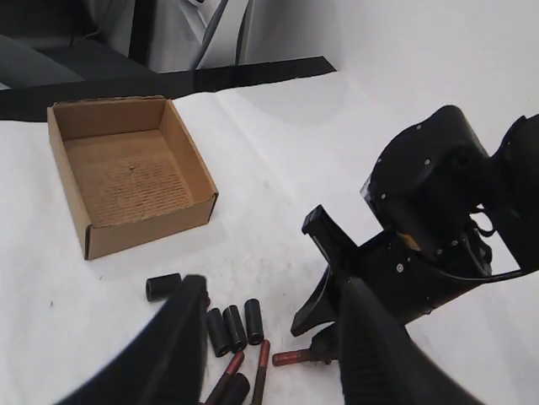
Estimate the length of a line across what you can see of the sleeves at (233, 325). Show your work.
Physical size ≈ 3.5 cm
Edge pixels: (229, 307), (240, 349)
Apparent size = √((240 − 229)² + (349 − 307)²) = 43 px
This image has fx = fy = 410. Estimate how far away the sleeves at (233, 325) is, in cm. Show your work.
Depth = focal length × physical size / apparent size = 410 × 3.5 / 43 = 33.4 cm
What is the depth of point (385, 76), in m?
0.645
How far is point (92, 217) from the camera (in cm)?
37.9
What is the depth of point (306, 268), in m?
0.430
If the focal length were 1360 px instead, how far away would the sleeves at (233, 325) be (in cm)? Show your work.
Depth = focal length × physical size / apparent size = 1360 × 3.5 / 43 = 110.7 cm
